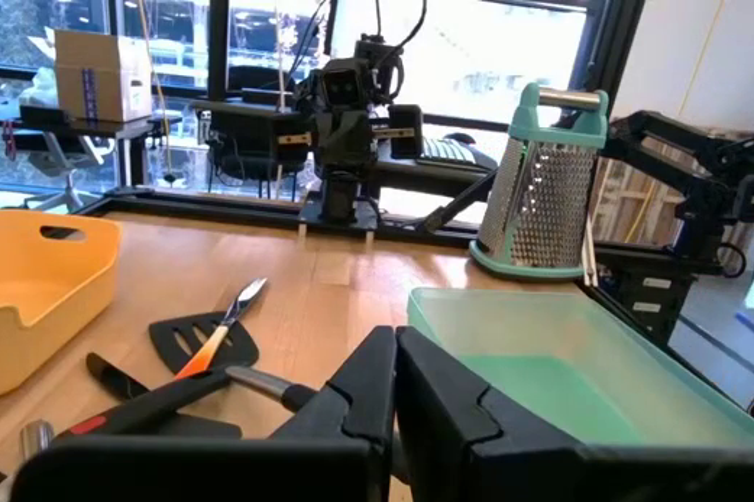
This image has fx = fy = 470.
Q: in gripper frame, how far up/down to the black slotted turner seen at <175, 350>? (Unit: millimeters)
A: The gripper's vertical error to the black slotted turner seen at <175, 350>, expressed in its own frame, is 154 millimeters down.
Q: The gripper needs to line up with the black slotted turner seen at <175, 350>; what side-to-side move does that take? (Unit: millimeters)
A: For the black slotted turner seen at <175, 350>: 161 millimeters left.
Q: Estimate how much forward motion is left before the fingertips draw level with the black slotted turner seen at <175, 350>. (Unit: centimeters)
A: Roughly 26.1 centimeters ahead of the tips.
